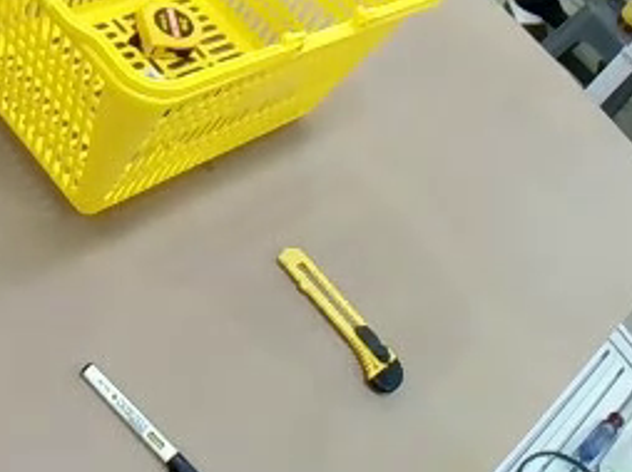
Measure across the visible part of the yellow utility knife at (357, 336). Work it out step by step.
Physical size ≈ 14.1 cm
Endpoints: (294, 249), (394, 388)
Size in the image = √((394 - 294)² + (388 - 249)²) = 171 px
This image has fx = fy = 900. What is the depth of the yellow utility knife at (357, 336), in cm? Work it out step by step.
Depth = focal length × physical size / size in the image = 900 × 14.1 / 171 = 74.2 cm
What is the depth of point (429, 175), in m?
0.87
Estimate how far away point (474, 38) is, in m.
1.04
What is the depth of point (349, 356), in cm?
72.4
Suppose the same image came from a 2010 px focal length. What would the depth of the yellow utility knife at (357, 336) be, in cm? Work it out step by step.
Depth = focal length × physical size / size in the image = 2010 × 14.1 / 171 = 165.7 cm
